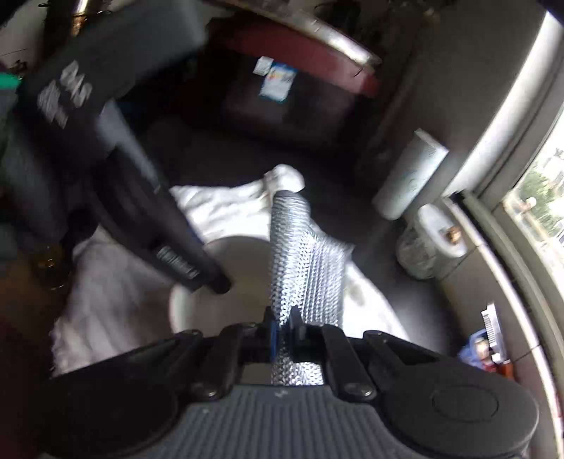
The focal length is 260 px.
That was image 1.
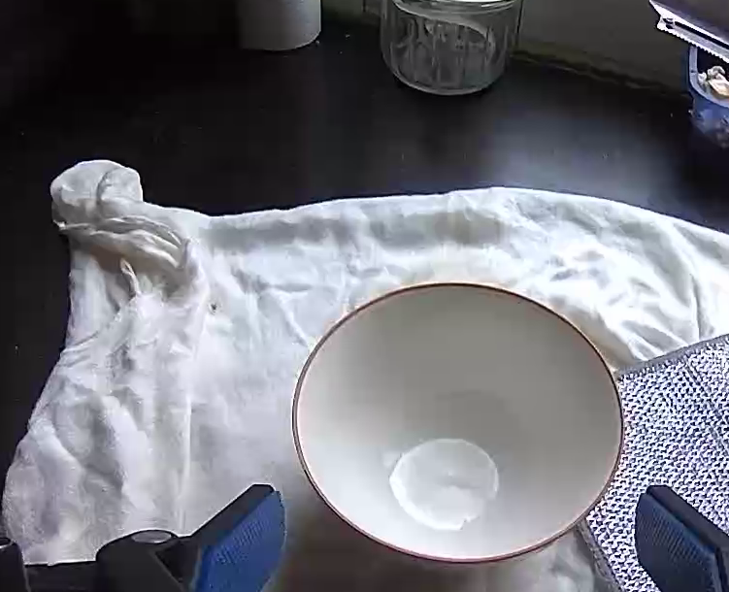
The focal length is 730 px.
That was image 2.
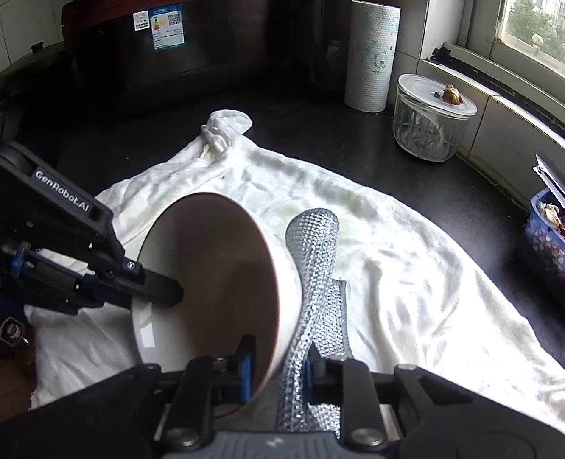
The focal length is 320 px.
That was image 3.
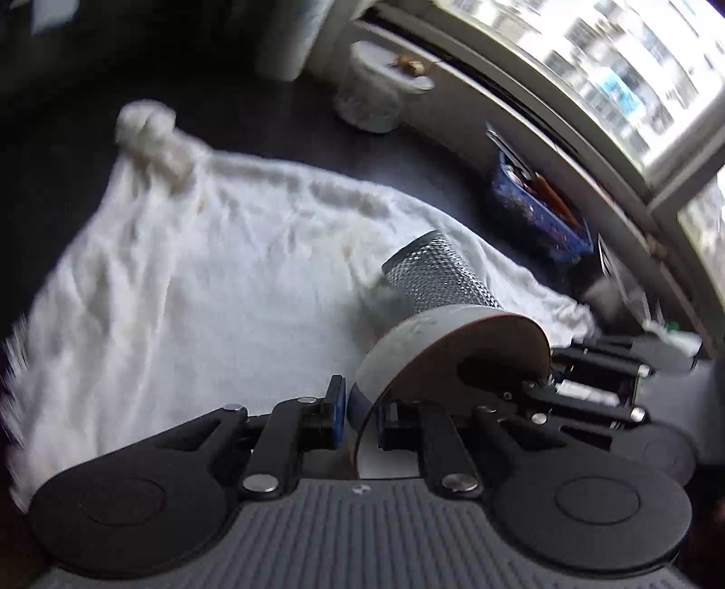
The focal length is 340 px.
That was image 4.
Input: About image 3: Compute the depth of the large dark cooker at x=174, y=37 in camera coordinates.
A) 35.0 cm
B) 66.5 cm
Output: A
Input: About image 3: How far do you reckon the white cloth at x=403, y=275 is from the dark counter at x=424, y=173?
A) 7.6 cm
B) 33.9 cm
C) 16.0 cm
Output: C
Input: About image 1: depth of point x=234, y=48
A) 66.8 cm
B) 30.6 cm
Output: B
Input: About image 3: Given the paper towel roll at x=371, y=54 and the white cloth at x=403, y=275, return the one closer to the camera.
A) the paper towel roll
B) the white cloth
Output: B
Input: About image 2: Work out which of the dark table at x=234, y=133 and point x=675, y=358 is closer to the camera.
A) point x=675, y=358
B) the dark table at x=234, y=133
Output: A
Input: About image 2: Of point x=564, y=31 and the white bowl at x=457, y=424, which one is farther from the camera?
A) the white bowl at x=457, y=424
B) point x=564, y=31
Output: B
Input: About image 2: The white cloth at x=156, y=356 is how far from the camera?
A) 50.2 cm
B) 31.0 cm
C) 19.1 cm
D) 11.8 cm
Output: B
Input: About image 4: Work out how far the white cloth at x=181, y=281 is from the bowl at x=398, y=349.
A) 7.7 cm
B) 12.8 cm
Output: B
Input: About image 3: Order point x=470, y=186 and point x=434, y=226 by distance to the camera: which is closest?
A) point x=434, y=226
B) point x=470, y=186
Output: A
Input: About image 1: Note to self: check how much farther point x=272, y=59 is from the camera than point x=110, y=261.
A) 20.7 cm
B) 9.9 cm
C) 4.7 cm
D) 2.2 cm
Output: B
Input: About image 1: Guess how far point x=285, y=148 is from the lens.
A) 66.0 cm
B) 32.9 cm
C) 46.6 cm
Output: C
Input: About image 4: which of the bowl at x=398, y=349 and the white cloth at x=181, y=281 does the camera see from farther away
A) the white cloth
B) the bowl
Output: A
